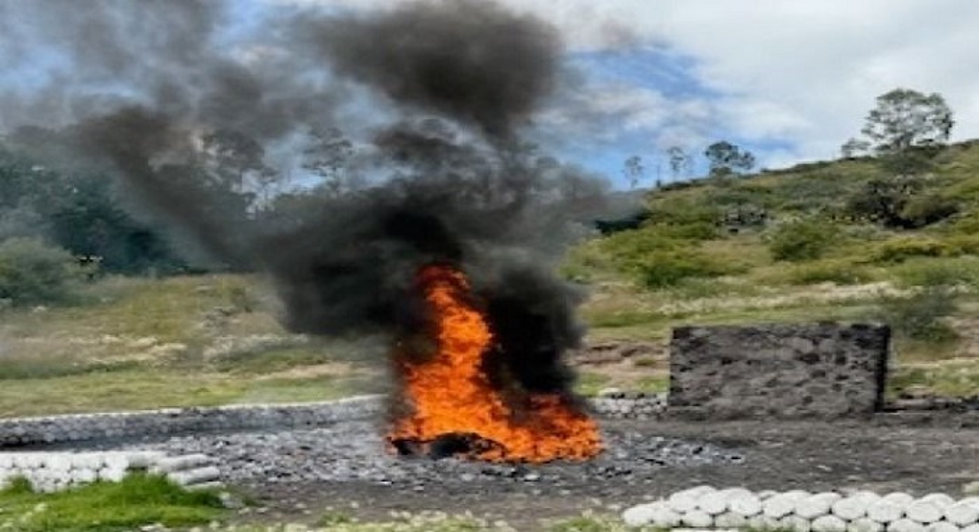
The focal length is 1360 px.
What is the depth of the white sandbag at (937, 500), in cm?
1436.7
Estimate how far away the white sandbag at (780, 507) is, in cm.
1510.2
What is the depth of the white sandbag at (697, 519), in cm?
1528.1
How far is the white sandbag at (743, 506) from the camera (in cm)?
1522.7
